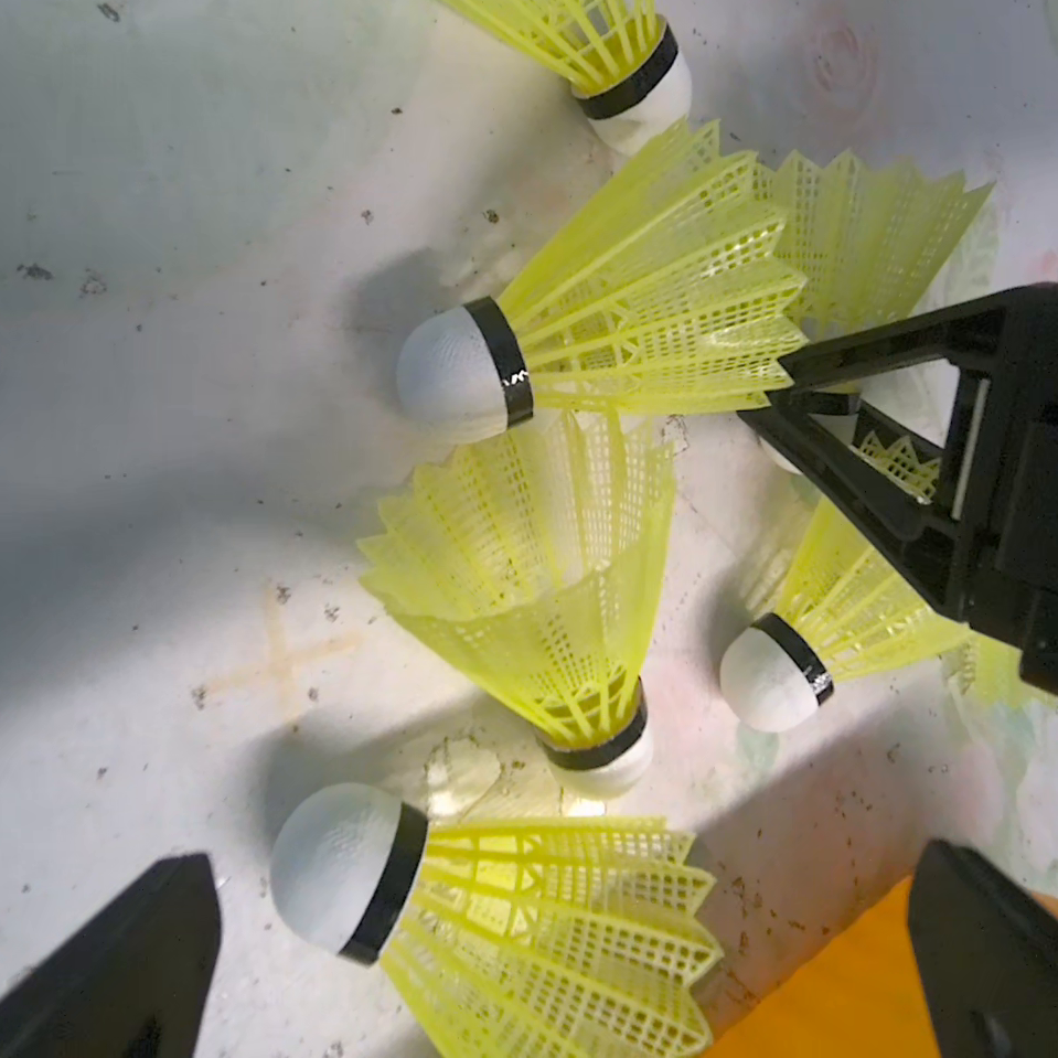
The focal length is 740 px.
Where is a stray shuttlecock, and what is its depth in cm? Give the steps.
Location: (537, 940)
Endpoints: (276, 906), (720, 958)
Span in the image = sqrt((720 - 276)^2 + (958 - 906)^2) = 447 px
Physical span ≈ 8.3 cm
Distance from the camera = focal length * physical span / span in the image = 740 * 8.3 / 447 = 13.7 cm
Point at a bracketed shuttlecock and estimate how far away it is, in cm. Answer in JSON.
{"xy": [575, 494], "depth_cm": 17.9}
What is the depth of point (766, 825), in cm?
21.9
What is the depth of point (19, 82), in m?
0.128
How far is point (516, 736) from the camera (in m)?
0.177
